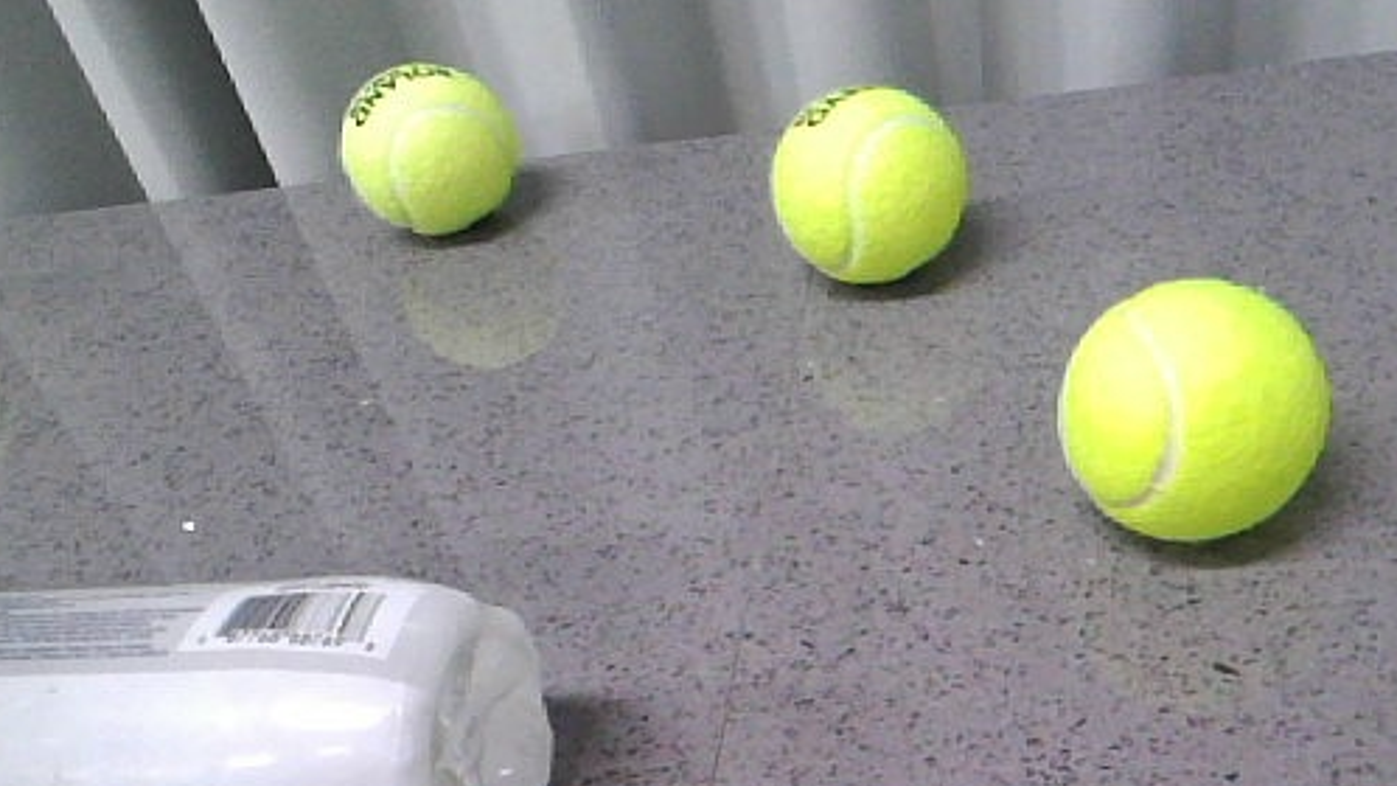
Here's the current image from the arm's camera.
Query: Before the grasp: does the ball at (1199,394) fit within a 15 cm grip aperture? Reply YES or NO.
Result: YES
Query: Estimate the distance between the camera and the ball at (1199,394). Measure in centimetres.
Result: That's 33.0 cm.
